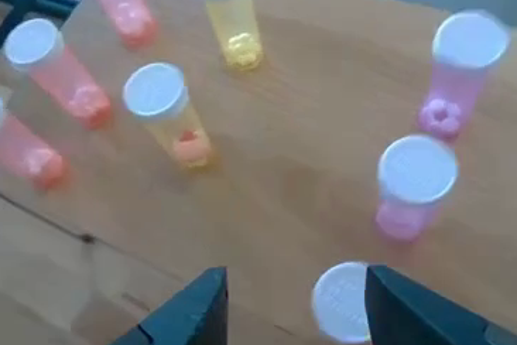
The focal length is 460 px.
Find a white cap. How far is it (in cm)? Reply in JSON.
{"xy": [416, 167], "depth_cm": 16.3}
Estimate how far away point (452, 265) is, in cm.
21.0
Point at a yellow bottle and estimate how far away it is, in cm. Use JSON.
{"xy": [156, 91], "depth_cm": 19.5}
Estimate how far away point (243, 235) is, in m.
0.231
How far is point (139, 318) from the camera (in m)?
0.382
